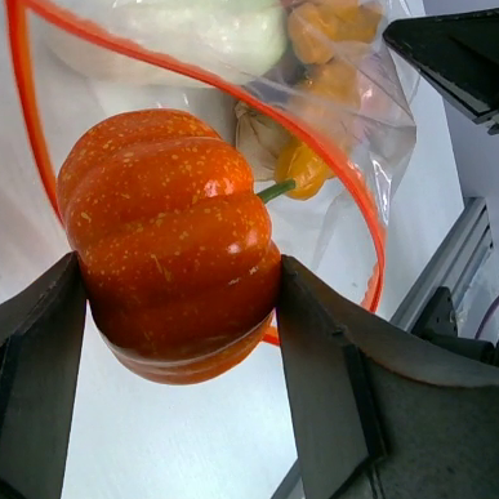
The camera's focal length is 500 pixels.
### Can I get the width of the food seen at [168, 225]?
~4.9 cm

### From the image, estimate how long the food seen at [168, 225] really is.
~7.7 cm

